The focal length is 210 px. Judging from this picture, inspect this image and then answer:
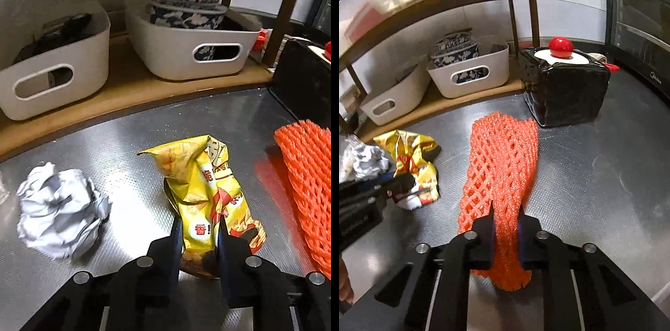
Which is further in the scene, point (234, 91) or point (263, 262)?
point (234, 91)

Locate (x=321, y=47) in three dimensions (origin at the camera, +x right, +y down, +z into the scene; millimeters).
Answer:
(188, -154, 176)

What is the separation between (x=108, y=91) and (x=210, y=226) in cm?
17.4

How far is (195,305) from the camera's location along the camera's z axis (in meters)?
0.106

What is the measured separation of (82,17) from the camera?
25.0cm

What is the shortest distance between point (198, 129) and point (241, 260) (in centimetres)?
13.6

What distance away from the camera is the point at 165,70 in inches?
8.23

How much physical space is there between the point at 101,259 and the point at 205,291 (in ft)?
0.226

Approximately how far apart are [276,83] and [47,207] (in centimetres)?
26.6

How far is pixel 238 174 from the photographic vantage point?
0.528ft

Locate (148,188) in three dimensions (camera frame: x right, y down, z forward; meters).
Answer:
(-0.012, 0.017, 0.153)

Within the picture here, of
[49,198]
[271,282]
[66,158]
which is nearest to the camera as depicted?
[271,282]

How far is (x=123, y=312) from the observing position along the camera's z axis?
49 mm

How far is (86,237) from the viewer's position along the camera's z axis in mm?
107

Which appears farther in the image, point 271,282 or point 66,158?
point 66,158

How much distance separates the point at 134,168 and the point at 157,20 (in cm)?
15.1

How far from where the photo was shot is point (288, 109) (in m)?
0.214

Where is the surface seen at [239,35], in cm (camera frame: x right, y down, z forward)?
(7.2, -13.9, 17.9)

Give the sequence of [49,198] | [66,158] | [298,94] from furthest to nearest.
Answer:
[298,94]
[66,158]
[49,198]

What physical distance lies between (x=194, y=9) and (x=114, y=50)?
15.3cm

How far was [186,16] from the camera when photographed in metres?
0.162

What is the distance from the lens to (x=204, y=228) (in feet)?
0.333

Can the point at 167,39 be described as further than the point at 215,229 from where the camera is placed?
Yes
